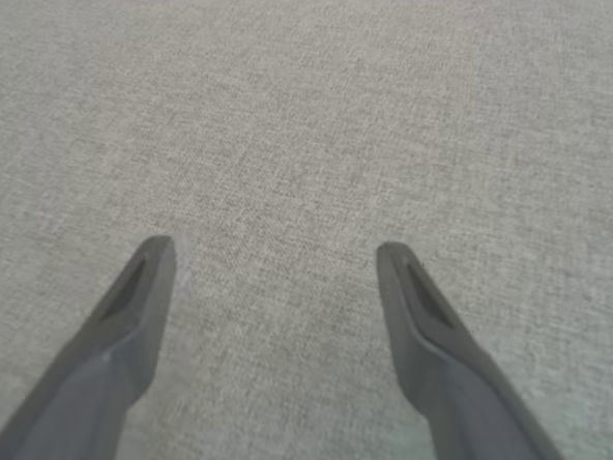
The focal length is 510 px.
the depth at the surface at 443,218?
About 0.137 m.
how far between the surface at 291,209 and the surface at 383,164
They're about 0.032 m apart.
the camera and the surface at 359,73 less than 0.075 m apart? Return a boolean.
False
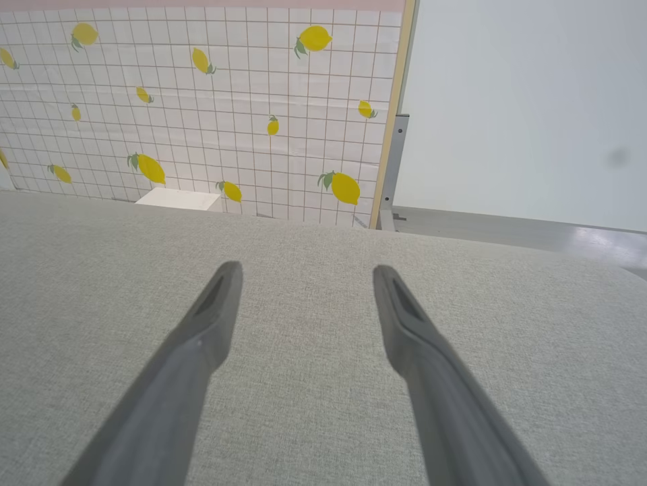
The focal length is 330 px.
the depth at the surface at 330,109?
About 0.827 m.
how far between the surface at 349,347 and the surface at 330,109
They're about 0.694 m apart.
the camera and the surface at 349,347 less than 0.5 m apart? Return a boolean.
True
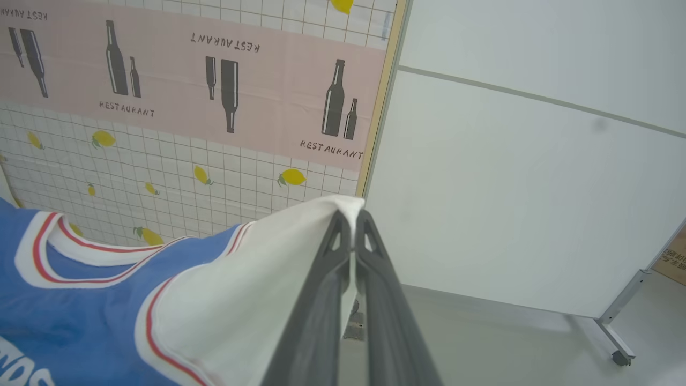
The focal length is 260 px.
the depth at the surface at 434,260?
About 1.060 m.
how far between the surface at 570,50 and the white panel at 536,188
They're about 0.423 m apart.
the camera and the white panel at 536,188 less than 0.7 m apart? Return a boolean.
False
